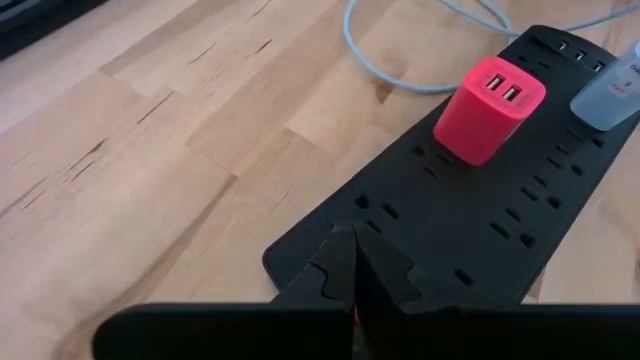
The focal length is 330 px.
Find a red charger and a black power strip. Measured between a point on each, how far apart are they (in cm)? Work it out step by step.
Red charger: at (498, 95), depth ≈ 16.6 cm
Black power strip: at (478, 221), depth ≈ 17.4 cm
Difference across the image ≈ 6.6 cm
Depth difference = 17.4 - 16.6 = 0.8 cm
Total distance = √(difference across the image² + depth difference²) = √(6.6² + 0.8²) = 6.6 cm
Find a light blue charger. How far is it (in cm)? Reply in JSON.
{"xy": [605, 103], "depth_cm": 20.1}
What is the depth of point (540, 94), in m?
0.167
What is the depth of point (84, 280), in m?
0.156
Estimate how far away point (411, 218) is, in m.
0.172
